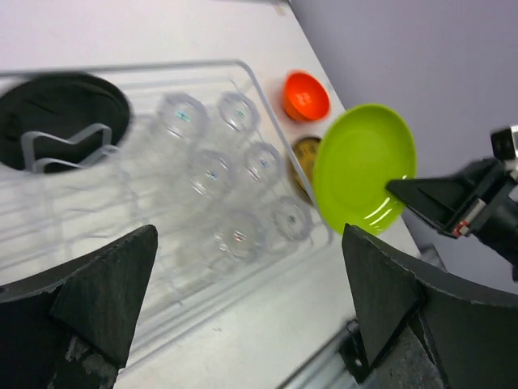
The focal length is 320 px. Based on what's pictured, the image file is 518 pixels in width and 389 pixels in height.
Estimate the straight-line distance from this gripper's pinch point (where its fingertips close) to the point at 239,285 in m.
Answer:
0.347

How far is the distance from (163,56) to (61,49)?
15.7 cm

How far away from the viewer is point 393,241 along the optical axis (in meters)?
0.705

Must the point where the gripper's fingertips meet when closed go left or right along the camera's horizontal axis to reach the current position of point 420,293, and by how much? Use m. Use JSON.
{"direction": "right", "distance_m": 0.048}

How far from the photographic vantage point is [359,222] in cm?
36.5

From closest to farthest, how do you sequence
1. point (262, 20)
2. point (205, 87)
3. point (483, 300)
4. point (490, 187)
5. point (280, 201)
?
point (483, 300) → point (490, 187) → point (280, 201) → point (205, 87) → point (262, 20)

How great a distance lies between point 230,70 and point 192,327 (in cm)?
47.1

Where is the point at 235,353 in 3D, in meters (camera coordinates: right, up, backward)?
(-0.039, -0.218, -0.438)

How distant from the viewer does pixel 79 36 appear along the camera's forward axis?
18.91 inches

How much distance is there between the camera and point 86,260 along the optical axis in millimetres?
102

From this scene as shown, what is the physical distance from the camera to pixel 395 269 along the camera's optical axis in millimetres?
95

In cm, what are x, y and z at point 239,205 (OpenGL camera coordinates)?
(-3.0, -1.1, -39.9)

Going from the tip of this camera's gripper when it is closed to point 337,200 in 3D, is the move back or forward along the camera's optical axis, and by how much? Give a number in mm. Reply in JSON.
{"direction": "forward", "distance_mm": 202}

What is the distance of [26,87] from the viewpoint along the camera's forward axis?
28.8 cm

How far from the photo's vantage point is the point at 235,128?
0.443m

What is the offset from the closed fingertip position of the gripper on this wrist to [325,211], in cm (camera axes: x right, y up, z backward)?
(7.4, 0.8, -19.0)

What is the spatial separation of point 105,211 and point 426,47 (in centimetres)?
67.5

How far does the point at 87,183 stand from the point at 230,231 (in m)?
0.205

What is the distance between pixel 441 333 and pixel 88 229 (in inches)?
16.42

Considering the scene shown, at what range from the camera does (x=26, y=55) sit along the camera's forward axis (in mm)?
429

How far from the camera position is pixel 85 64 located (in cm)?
46.9

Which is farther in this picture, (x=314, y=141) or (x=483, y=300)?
(x=314, y=141)

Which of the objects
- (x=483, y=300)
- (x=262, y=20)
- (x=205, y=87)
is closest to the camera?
(x=483, y=300)

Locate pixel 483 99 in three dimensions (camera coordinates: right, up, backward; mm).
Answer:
(423, 186, -600)

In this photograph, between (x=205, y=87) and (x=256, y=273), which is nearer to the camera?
(x=256, y=273)

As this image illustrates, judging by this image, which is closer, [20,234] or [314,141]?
[20,234]

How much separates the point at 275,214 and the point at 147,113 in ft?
0.870
